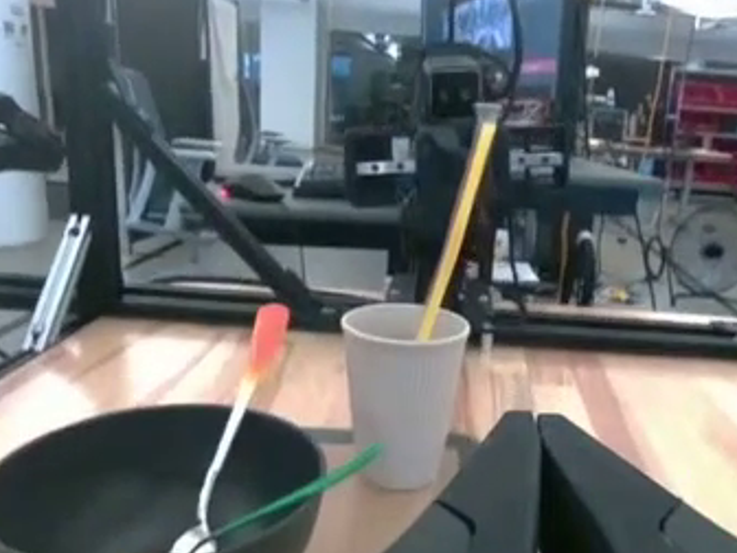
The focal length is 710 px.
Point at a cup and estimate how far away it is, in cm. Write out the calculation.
Location: (406, 391)
Edges: (404, 303), (404, 490)
Span in the image = 490 − 303 = 187 px
Physical span ≈ 12.5 cm
Depth = focal length × physical span ÷ span in the image = 710 × 12.5 ÷ 187 = 47.5 cm
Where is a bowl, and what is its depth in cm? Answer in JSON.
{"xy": [150, 497], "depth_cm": 37.1}
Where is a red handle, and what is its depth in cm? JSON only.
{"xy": [264, 339], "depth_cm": 41.3}
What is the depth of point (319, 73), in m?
4.803
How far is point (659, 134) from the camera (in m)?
5.066
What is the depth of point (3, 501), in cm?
30.8
